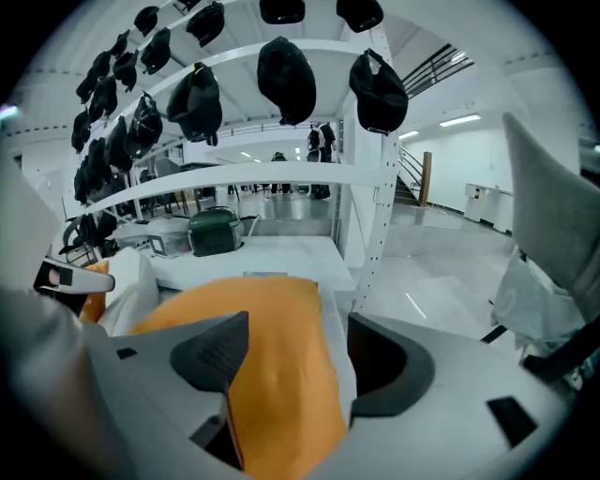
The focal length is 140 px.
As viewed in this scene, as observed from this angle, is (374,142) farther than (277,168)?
Yes

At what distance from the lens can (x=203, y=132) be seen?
0.288 meters

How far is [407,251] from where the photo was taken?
1070 mm

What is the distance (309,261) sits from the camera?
0.715m

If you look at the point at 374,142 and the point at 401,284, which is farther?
the point at 401,284

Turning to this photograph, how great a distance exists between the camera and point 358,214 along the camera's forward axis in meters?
0.547

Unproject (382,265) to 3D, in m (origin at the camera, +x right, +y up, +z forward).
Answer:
(0.658, -0.170, 0.965)

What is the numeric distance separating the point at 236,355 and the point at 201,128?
488 millimetres

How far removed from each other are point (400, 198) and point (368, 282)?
3.192 metres

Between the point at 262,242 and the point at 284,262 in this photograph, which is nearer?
the point at 284,262

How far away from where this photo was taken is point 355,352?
7.2 centimetres

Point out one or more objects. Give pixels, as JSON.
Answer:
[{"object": "pillow", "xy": [273, 376]}]

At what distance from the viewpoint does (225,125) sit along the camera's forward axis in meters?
0.727

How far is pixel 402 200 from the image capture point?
2.635 metres

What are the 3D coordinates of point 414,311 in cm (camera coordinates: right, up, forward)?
(61.6, -35.5, 56.1)

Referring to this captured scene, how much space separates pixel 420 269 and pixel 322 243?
0.830m

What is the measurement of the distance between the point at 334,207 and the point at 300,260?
1.528 ft

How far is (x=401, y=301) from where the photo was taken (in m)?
0.638
